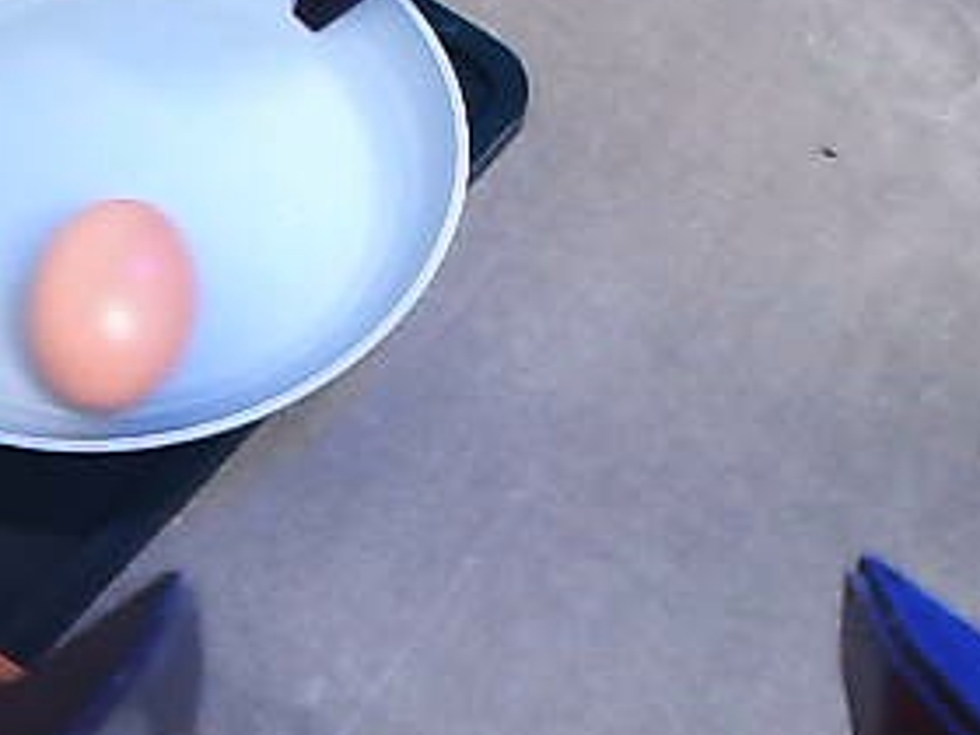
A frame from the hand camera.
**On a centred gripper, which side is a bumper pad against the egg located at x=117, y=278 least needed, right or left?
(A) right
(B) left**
A

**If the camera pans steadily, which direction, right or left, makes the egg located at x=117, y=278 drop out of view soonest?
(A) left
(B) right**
B

